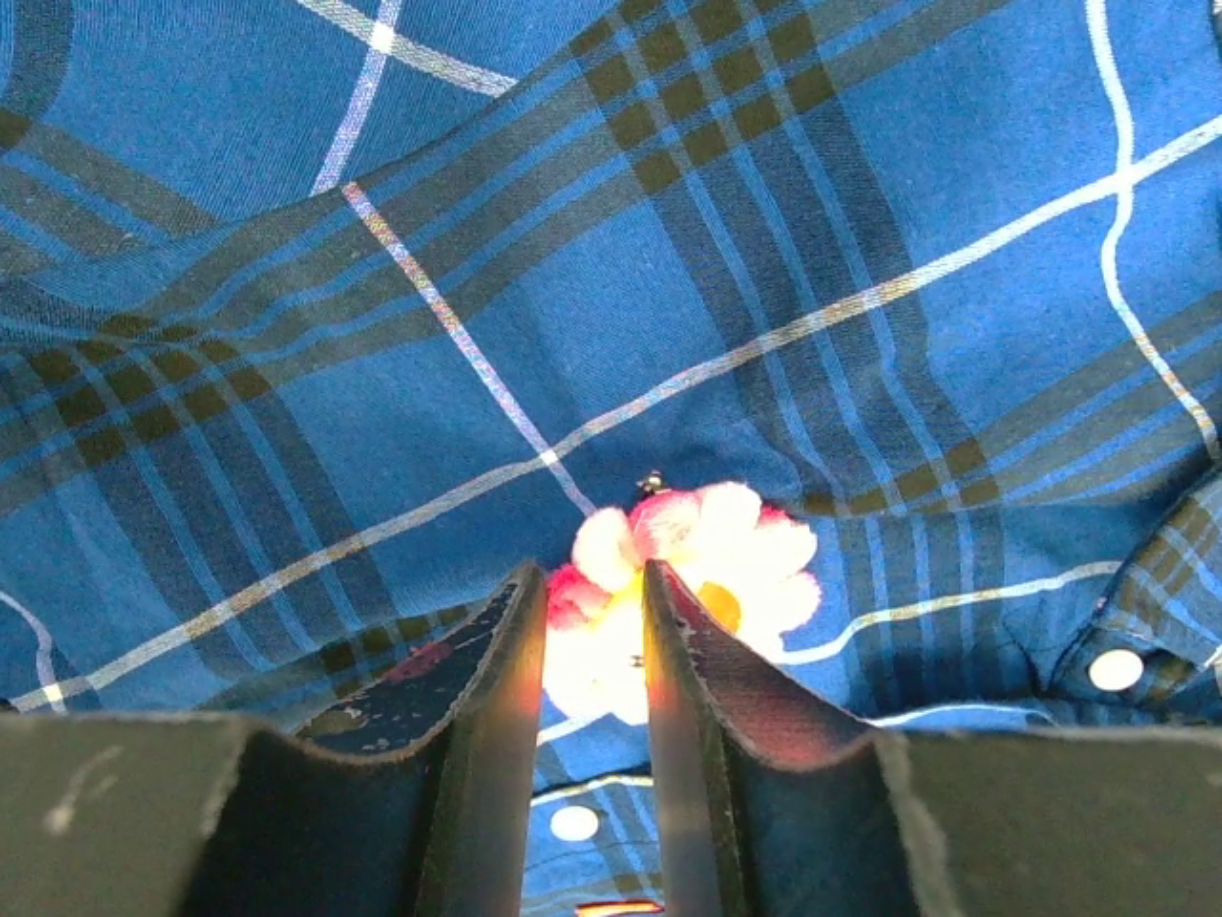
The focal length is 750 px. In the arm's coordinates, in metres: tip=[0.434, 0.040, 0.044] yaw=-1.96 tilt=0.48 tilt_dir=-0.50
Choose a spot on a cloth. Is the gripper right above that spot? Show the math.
Cloth: at (375, 285)
Going straight down, the gripper lands at: (591, 558)
Error right in the picture ≈ -0.038 m
Error up in the picture ≈ 0.054 m
Picture right, in the arm's axes = (cos(yaw), sin(yaw)) = (cos(-1.96), sin(-1.96)) = (-0.379, -0.925)
Picture up, in the arm's axes = (-sin(yaw), cos(yaw)) = (0.925, -0.379)
Move = error right * picture right + error up * picture up = -0.038 * (-0.379, -0.925) + 0.054 * (0.925, -0.379) = (0.064, 0.015) m
Goal = tip + move = (0.434, 0.040) + (0.064, 0.015) = (0.498, 0.055) m
Distance to move = sqrt(0.064^2 + 0.015^2) = 0.066 m
Lined up (within 0.02 m)? 0.066 >= 0.02, so no
